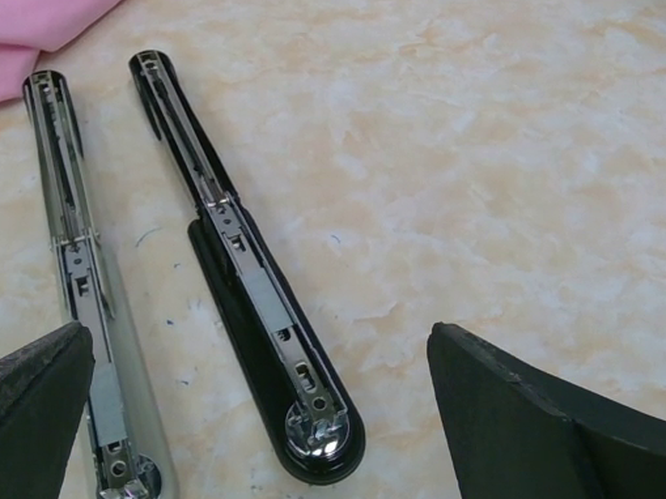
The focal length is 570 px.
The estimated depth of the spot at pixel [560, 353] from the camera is 0.296 m.
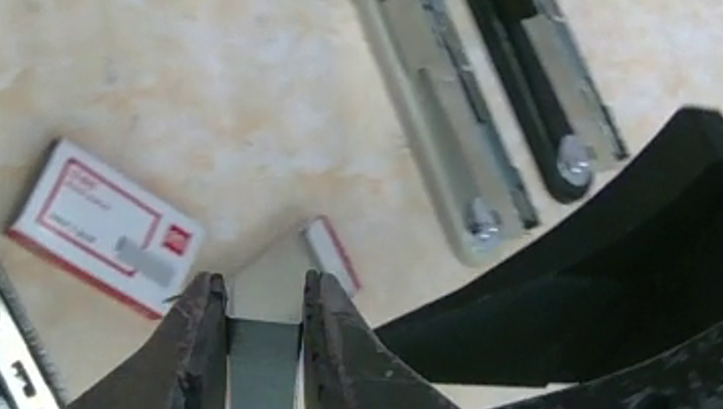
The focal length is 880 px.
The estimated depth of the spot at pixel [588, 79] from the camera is 0.479 m.
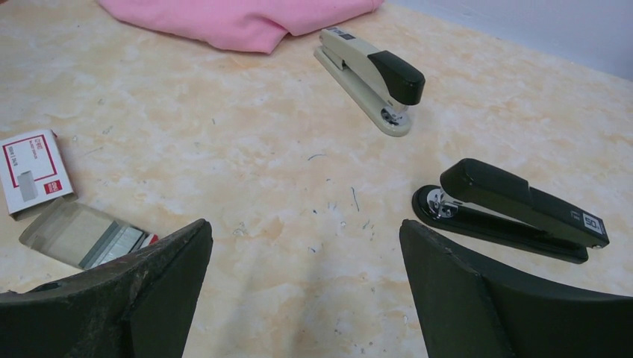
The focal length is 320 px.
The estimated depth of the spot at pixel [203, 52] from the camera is 0.363 m.
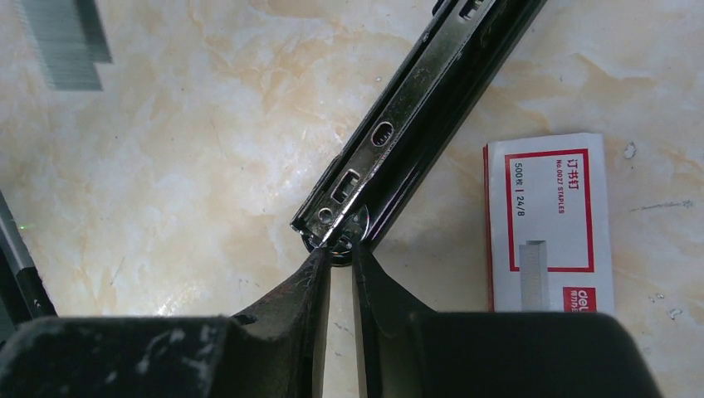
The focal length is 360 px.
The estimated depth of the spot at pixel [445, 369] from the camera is 0.031 m.
